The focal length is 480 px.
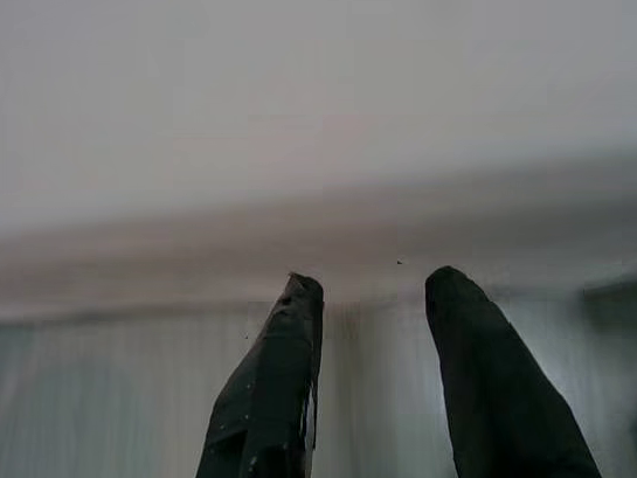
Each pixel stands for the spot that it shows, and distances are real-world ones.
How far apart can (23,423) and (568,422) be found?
1.020 meters

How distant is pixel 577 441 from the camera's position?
0.062 metres

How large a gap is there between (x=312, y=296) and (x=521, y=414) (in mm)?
44

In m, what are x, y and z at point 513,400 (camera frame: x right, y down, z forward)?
(0.027, 0.023, 0.066)

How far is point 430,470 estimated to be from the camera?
62.8 cm

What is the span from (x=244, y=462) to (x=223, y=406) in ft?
0.038

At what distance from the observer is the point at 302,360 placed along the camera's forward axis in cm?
7.4

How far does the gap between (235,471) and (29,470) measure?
0.997 m

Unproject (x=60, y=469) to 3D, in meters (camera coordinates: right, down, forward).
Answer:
(-0.445, 0.397, 0.826)

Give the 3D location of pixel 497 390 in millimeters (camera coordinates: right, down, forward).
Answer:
(26, 22, 68)

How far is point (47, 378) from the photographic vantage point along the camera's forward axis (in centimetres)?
86.5

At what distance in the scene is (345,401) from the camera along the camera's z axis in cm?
67.3

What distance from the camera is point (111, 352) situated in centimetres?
83.4

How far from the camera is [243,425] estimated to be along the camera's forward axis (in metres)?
0.064

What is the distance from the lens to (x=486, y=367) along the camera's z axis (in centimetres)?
7.1

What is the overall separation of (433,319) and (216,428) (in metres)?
0.051

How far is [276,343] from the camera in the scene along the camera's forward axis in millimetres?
77
